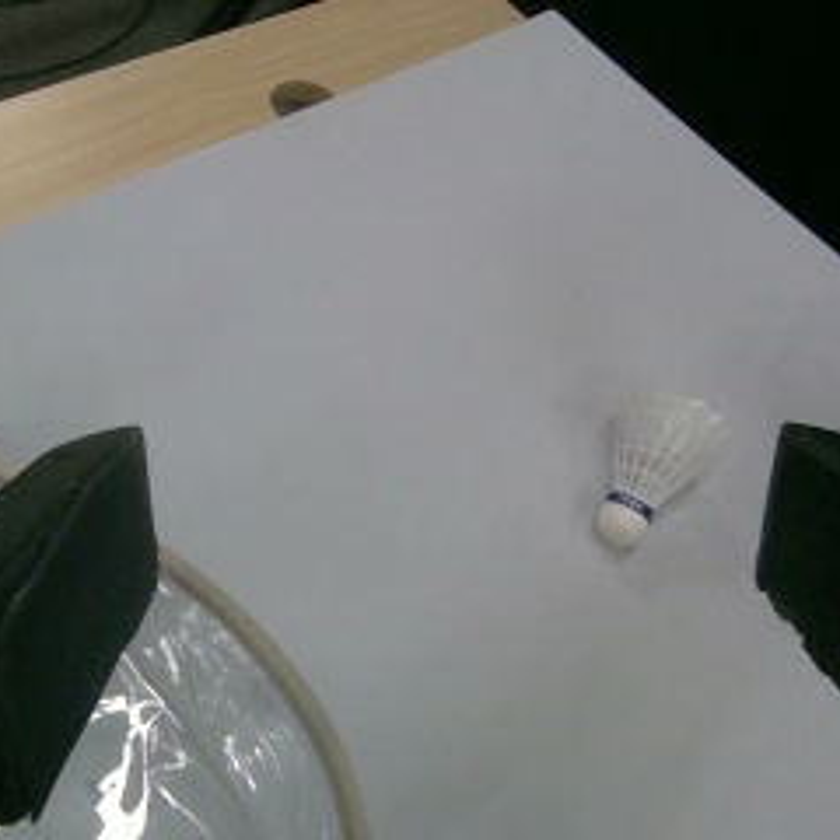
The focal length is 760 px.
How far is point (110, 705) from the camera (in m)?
0.293
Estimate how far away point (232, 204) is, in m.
0.431
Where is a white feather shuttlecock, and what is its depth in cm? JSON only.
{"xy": [673, 432], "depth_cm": 38.0}
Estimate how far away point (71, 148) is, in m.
0.446
